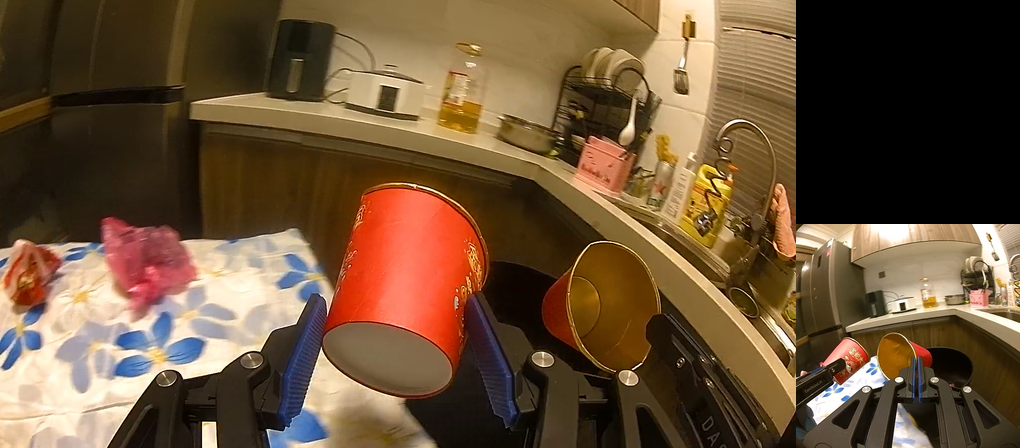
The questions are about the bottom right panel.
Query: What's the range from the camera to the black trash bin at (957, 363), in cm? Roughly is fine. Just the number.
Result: 33
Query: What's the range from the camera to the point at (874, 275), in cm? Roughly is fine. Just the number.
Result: 123
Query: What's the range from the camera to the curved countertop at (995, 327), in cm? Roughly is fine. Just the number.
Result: 26
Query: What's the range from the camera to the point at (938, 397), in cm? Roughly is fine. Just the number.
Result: 6
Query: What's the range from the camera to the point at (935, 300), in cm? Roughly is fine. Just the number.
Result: 106
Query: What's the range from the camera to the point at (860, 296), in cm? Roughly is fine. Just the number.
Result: 117
